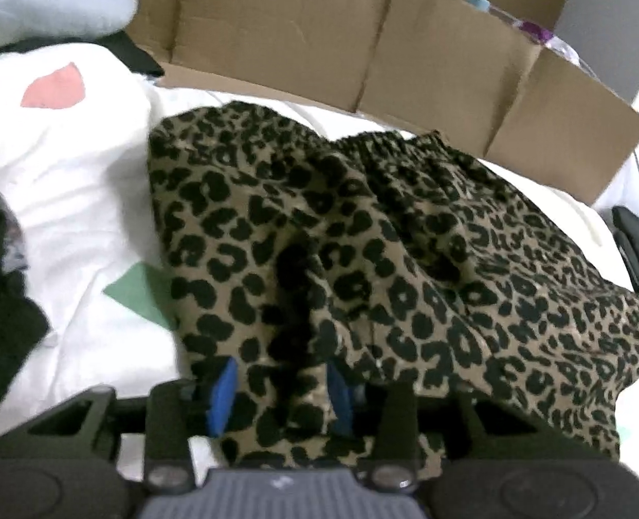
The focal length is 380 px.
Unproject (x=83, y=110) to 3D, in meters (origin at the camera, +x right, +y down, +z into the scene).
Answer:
(-0.188, -0.124, 0.244)

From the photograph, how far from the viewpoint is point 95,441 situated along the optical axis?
0.208ft

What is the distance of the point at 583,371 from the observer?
20.4 cm

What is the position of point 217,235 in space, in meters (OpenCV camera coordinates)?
(-0.055, -0.013, 0.198)

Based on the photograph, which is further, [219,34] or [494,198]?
[219,34]

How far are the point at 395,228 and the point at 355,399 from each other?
175 mm

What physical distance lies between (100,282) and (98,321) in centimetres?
2.6

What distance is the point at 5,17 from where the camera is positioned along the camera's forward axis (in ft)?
0.658

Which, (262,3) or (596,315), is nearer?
(596,315)

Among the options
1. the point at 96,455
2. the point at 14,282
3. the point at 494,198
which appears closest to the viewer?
the point at 96,455

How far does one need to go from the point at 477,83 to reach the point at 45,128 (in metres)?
0.451

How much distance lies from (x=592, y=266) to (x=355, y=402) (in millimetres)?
370

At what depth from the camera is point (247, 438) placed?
0.148m

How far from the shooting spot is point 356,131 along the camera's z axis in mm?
387

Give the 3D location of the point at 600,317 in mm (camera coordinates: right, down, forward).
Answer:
(243, 46, 255)

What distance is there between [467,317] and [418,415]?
144 mm

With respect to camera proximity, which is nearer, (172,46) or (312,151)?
(312,151)

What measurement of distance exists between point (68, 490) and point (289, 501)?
1.53 inches

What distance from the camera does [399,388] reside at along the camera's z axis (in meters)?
0.092

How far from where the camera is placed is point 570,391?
19.5cm

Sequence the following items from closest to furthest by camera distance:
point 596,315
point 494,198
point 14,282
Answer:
point 14,282 → point 596,315 → point 494,198

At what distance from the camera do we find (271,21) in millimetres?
400

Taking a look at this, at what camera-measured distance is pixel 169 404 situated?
7.9 cm
